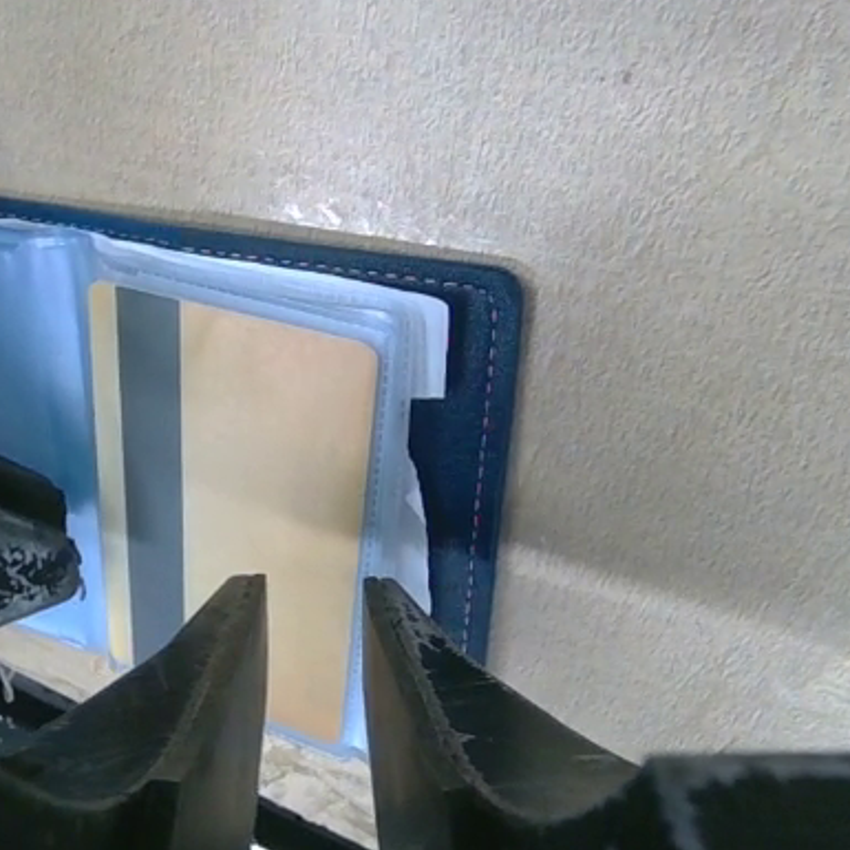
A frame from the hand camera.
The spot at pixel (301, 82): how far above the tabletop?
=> 0.0 cm
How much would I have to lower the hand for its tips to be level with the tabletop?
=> 3.0 cm
